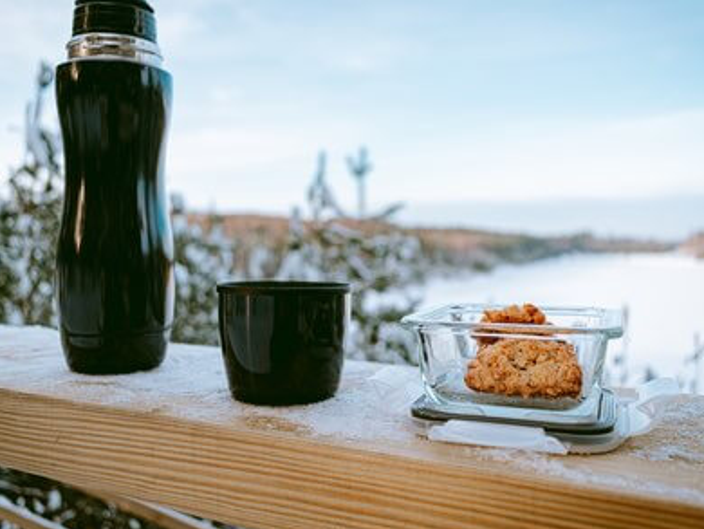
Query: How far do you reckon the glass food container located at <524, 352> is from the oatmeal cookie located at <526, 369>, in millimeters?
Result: Roughly 9 millimeters in a straight line.
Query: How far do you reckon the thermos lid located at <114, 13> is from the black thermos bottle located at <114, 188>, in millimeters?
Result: Roughly 122 millimeters in a straight line.
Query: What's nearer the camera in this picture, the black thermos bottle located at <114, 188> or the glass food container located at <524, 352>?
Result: Looks like the glass food container.
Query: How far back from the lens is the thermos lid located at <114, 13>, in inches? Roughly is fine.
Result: 25 inches or so.
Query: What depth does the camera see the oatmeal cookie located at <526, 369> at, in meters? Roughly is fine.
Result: Around 0.51 meters.
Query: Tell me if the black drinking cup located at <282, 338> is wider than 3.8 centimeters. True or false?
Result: true
